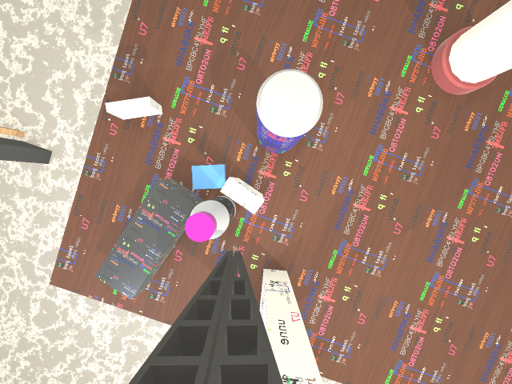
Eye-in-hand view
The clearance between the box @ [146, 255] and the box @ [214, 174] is 0.5 cm.
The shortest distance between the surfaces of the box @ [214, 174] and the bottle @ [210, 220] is 1.2 cm.
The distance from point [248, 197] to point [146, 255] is 18.3 cm.
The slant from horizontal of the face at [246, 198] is 0 deg.
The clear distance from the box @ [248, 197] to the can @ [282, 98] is 6.2 cm.
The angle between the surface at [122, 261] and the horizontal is 0 deg.
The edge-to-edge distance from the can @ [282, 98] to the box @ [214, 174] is 6.5 cm.
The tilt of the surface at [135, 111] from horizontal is 89 deg.
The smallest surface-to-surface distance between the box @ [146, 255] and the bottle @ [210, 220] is 0.8 cm.
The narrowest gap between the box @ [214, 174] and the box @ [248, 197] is 1.0 cm.
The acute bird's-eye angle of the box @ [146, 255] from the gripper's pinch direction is 56 deg.
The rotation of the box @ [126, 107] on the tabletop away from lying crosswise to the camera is 8 deg.
